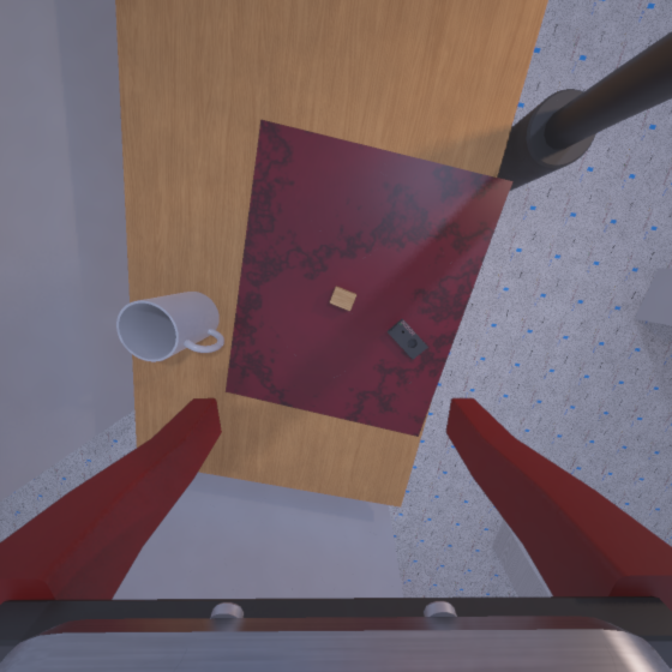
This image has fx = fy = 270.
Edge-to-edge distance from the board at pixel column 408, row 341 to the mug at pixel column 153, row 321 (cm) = 26.6 cm
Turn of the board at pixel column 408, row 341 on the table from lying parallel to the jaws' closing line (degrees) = 46°
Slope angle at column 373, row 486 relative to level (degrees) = 0°
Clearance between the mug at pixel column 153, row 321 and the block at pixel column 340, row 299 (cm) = 18.0 cm
